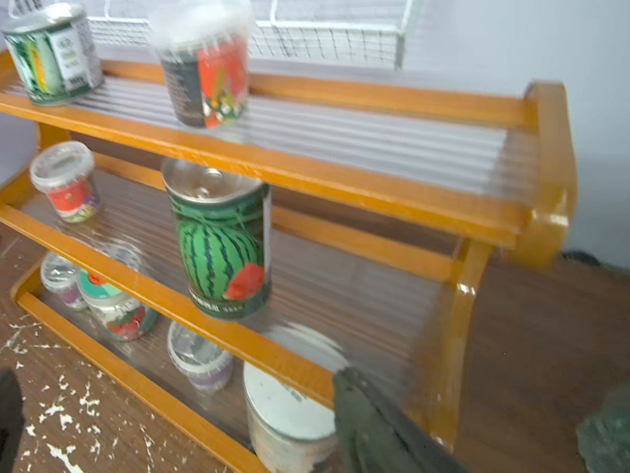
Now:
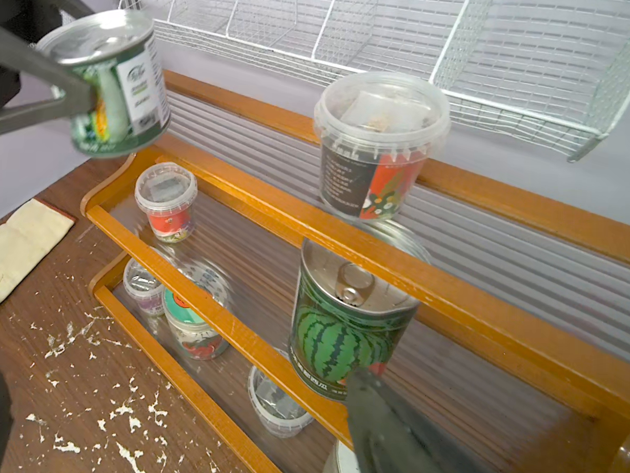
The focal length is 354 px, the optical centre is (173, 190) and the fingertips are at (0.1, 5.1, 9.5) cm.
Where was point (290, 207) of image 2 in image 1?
[149, 133]
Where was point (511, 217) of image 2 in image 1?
[333, 103]
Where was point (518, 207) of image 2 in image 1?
[342, 93]
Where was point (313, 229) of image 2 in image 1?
[165, 143]
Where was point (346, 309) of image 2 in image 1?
[197, 205]
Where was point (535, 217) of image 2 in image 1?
[357, 98]
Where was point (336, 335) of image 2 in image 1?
[203, 241]
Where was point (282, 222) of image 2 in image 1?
[140, 145]
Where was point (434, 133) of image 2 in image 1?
[237, 23]
